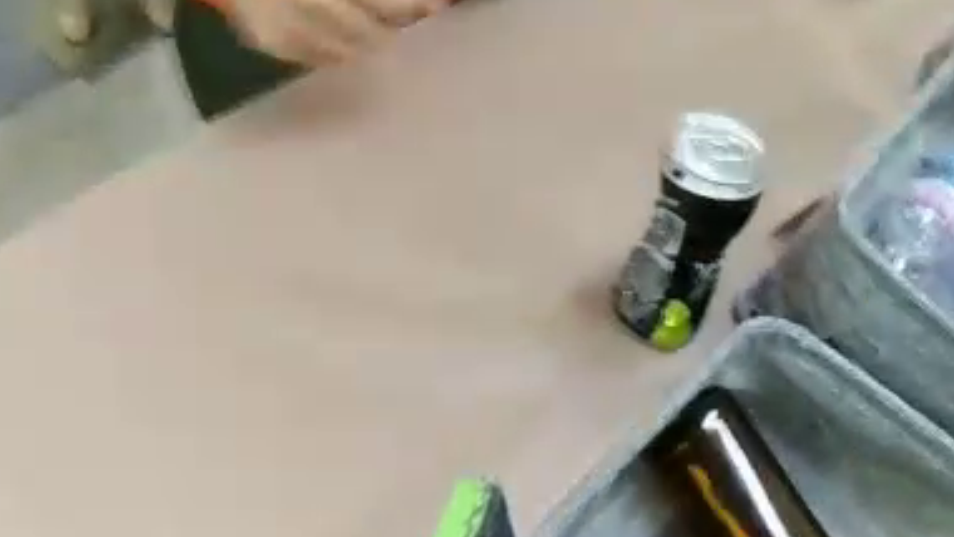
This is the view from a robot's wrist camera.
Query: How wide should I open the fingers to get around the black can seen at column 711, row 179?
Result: 0.040 meters.
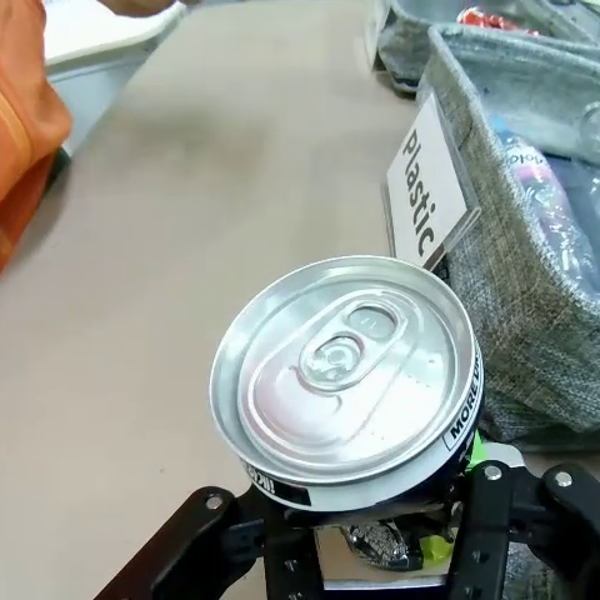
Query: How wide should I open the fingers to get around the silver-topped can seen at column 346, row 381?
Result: 0.058 meters.
